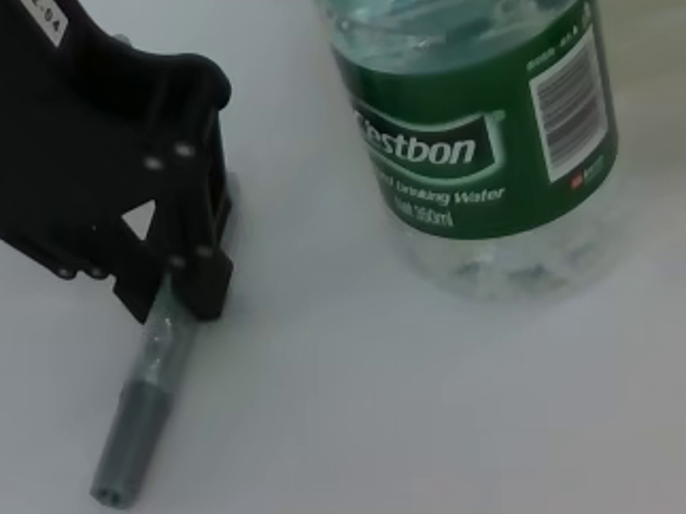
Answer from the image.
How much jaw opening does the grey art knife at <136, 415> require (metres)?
0.013 m

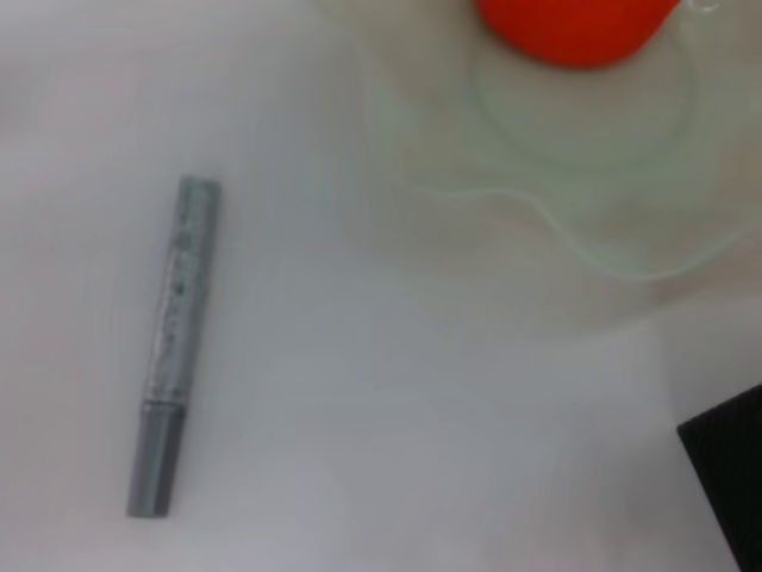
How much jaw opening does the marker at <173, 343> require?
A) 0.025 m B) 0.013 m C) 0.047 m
B

